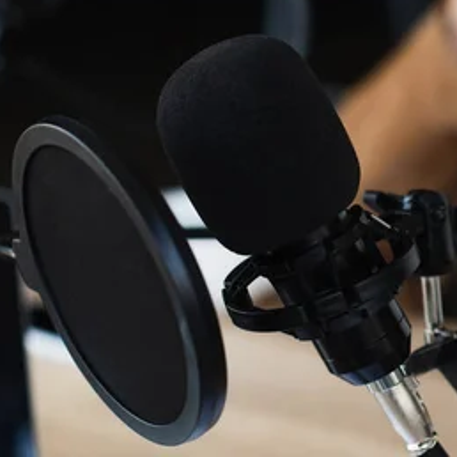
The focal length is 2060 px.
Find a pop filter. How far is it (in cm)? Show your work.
Pixel: (119, 284)
Endpoints: (34, 128), (197, 436)
Span in the image = √((197 − 34)² + (436 − 128)²) = 348 px
Real span ≈ 14.4 cm
Depth = focal length × real span / span in the image = 2060 × 14.4 / 348 = 85.2 cm
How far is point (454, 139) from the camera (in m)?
1.579
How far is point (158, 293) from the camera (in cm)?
83.0
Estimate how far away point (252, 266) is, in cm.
86.4
